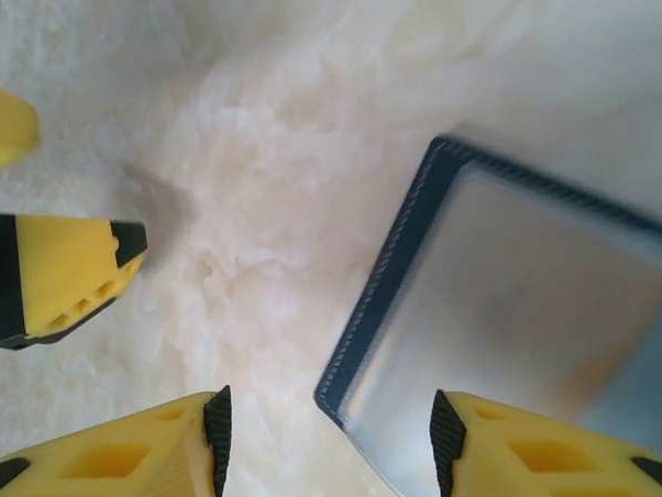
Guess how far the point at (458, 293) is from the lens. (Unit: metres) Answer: 0.125 metres
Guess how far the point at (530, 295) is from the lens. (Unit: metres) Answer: 0.113 metres
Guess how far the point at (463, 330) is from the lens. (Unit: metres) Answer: 0.123 metres
